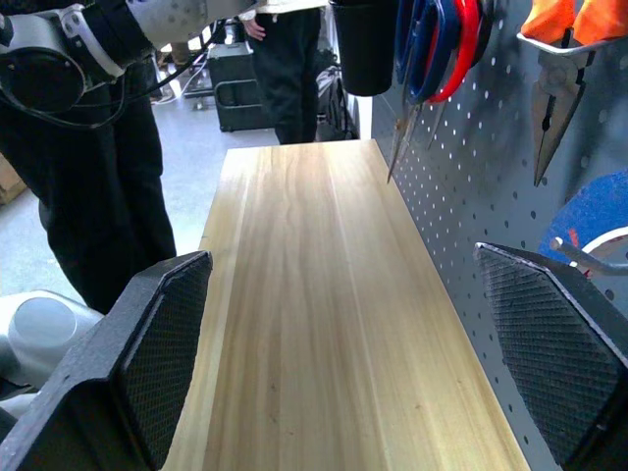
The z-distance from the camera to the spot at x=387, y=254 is 47.7 cm.
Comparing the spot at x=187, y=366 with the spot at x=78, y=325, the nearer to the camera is the spot at x=187, y=366.
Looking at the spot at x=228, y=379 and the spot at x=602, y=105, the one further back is the spot at x=228, y=379.
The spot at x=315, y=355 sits 36.2 cm from the camera.
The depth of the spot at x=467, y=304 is 37.2 cm.
